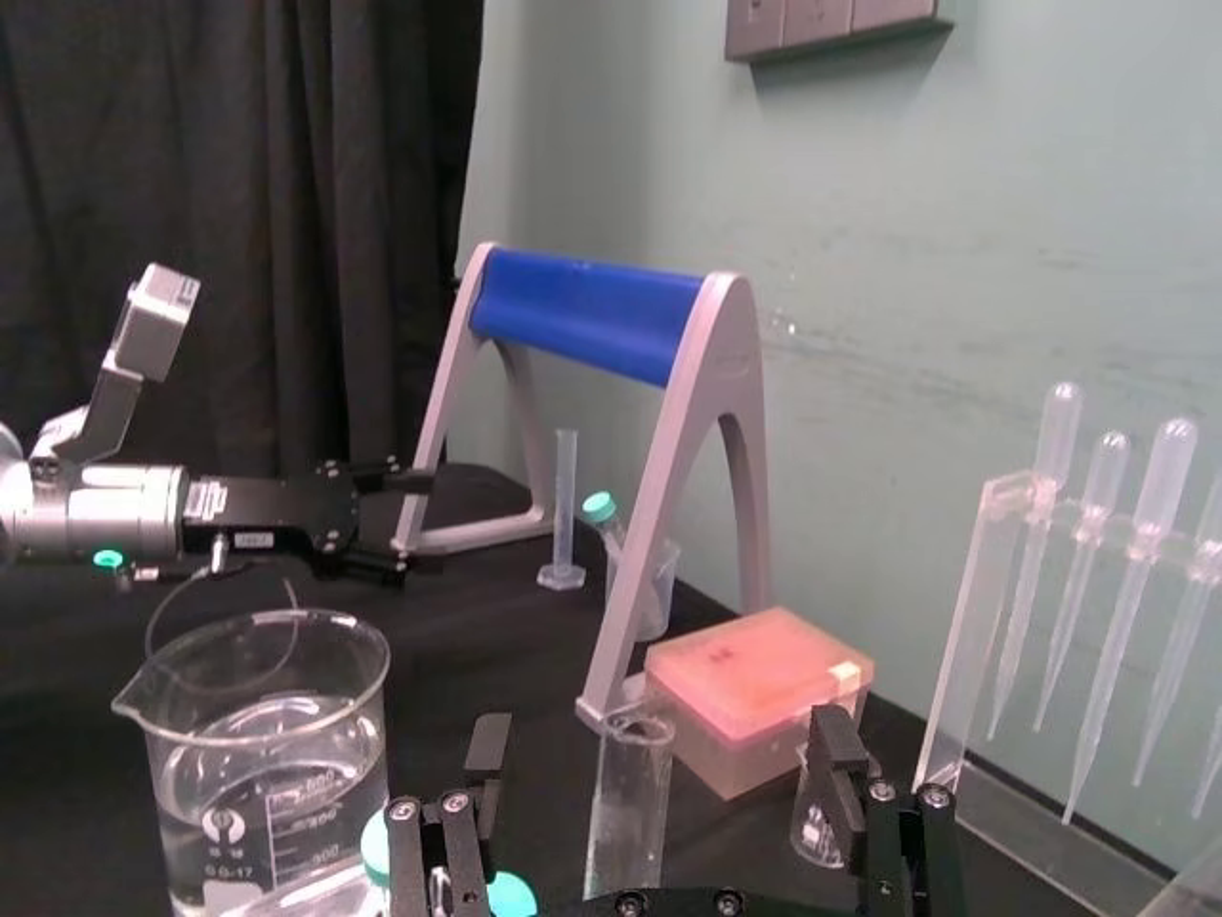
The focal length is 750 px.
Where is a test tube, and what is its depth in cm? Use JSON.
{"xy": [627, 805], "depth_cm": 18.0}
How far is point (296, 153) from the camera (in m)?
0.999
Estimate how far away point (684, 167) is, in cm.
97.4
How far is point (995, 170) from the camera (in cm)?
66.1
